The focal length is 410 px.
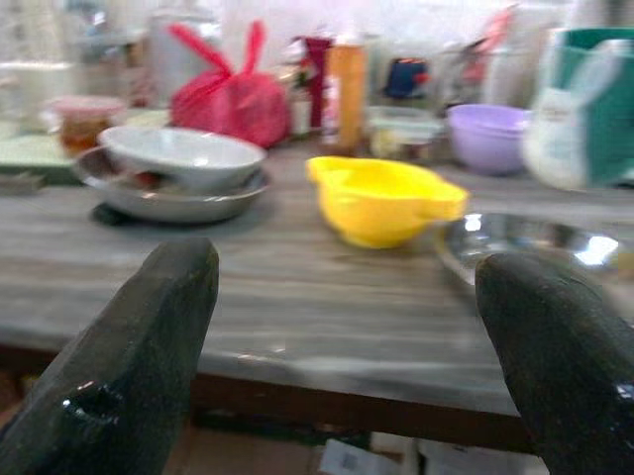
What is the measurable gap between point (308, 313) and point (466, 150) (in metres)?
0.40

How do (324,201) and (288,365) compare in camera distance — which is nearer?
(288,365)

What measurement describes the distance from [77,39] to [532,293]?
75.3 centimetres

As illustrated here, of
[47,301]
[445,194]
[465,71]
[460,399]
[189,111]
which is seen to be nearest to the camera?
[460,399]

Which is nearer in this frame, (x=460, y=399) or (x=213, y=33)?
(x=460, y=399)

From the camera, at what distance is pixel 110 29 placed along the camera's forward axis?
66.0 centimetres

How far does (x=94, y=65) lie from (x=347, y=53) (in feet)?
1.35

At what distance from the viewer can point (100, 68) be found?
2.127 feet

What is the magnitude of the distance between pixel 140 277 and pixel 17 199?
42.5 cm

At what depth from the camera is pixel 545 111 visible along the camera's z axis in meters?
0.31

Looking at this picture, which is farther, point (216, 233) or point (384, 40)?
point (384, 40)

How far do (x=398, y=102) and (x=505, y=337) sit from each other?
2.406ft

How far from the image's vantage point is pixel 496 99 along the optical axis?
2.406 ft

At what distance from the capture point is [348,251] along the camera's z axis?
349 millimetres

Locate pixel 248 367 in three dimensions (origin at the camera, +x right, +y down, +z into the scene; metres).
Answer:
(-0.042, 0.076, 0.234)

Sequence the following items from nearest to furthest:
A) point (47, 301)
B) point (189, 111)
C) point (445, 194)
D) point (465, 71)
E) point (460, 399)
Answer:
point (460, 399) < point (47, 301) < point (445, 194) < point (189, 111) < point (465, 71)

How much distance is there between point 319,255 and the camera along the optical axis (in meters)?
0.34

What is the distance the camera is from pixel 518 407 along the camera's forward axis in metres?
0.08

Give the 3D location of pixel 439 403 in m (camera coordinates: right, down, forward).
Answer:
(0.068, 0.095, 0.230)

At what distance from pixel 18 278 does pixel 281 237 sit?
0.655ft

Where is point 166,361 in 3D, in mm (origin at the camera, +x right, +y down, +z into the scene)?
(-26, 21, 69)

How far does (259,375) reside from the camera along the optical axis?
236mm

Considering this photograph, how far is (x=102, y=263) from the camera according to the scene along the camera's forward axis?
0.31 m
